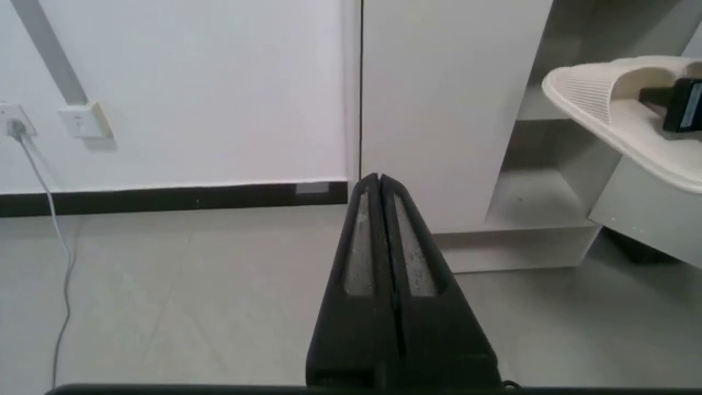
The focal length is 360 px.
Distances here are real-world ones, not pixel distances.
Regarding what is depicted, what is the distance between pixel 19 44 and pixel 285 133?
42.6 cm

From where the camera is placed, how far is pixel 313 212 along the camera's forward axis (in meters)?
0.743

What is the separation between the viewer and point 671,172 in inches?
9.10

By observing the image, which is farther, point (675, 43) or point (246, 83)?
point (246, 83)

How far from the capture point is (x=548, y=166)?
26.60 inches

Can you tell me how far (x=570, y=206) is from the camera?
0.601 meters

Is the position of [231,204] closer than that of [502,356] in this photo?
No

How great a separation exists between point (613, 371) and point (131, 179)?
89.7cm

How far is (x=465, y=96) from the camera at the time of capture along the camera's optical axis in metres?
0.416

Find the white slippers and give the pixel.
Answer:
(615, 103)

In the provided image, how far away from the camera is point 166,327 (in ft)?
1.855

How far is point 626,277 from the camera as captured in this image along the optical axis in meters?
0.646

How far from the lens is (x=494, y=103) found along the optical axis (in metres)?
0.426

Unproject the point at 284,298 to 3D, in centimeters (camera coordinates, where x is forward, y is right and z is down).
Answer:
(60.3, -10.8, 16.4)

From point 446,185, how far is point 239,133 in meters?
0.387

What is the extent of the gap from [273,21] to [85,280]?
55.6 cm

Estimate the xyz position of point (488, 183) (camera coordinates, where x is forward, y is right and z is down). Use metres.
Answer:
(0.506, 0.200, -0.027)

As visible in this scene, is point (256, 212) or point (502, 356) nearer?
point (502, 356)
